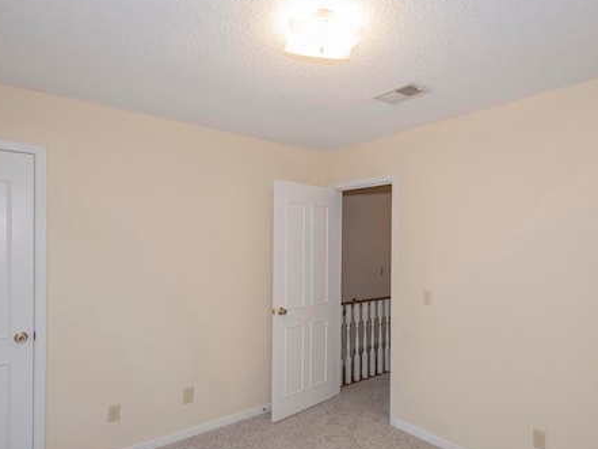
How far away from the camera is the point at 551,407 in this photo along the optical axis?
2.15 meters

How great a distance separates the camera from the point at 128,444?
2.77m

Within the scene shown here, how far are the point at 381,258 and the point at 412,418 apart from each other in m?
3.03

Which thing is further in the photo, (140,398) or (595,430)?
(140,398)

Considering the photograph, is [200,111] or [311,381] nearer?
[200,111]

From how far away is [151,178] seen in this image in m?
2.95

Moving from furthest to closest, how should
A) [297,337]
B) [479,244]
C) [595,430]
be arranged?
1. [297,337]
2. [479,244]
3. [595,430]

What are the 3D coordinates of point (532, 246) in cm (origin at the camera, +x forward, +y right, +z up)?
(230, 145, -14)

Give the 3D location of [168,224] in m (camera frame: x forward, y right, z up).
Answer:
(3.01, -0.96, -0.01)

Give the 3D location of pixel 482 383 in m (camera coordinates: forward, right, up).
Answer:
(2.52, 1.26, -1.09)

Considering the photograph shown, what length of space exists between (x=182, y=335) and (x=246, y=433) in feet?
3.04

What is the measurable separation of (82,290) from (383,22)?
2405 millimetres

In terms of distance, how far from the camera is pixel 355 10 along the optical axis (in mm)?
1556

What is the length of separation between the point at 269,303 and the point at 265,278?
0.23 metres

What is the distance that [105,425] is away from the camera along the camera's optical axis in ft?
8.81

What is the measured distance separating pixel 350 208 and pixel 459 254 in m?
2.83

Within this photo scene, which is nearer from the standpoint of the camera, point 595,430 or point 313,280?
point 595,430

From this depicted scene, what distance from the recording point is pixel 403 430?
9.87 ft

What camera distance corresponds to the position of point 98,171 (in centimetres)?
275

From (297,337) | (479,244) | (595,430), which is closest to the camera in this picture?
(595,430)

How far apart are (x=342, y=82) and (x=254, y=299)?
2.02m

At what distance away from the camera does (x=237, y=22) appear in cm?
168

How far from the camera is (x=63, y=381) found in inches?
101
